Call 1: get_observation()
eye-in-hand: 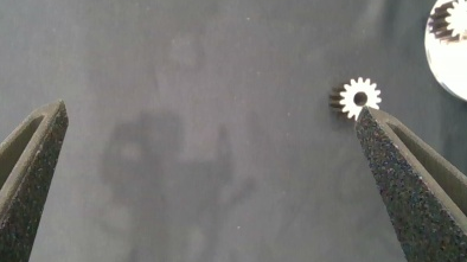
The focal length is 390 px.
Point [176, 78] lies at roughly 0.387 m from the camera.
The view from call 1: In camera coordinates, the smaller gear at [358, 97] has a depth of 0.410 m.
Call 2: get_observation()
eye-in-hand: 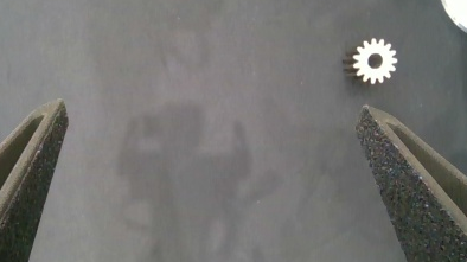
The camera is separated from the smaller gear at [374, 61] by 0.397 m.
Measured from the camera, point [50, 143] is 0.104 m away.
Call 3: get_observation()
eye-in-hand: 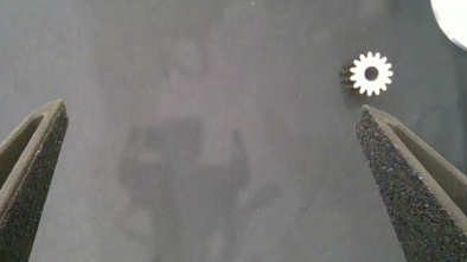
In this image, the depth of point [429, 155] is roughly 0.108 m.
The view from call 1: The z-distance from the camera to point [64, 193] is 0.373 m.
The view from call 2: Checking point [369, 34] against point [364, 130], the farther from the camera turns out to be point [369, 34].
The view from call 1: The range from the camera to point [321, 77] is 0.418 m.
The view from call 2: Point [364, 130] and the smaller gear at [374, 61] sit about 0.290 m from each other.
